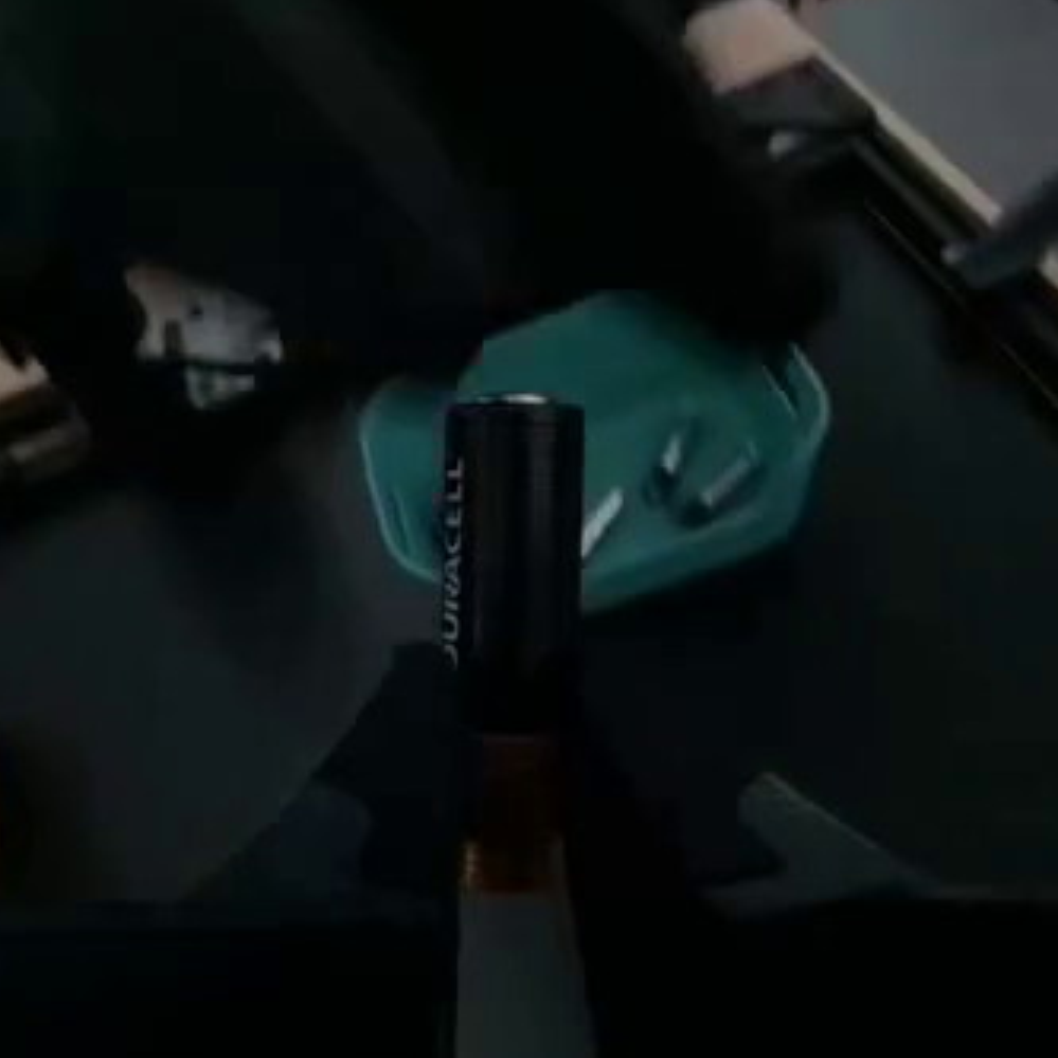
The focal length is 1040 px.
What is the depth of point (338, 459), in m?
0.478
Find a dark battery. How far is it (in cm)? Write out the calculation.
Position in the image: (513, 503)
Edges: (511, 398), (511, 732)
Apparent span = 732 − 398 = 334 px
Real span ≈ 3.4 cm
Depth = focal length × real span / apparent span = 1040 × 3.4 / 334 = 10.6 cm
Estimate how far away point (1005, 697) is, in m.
0.325
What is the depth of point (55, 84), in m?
0.076
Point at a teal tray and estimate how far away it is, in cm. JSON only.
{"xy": [611, 357], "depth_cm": 41.2}
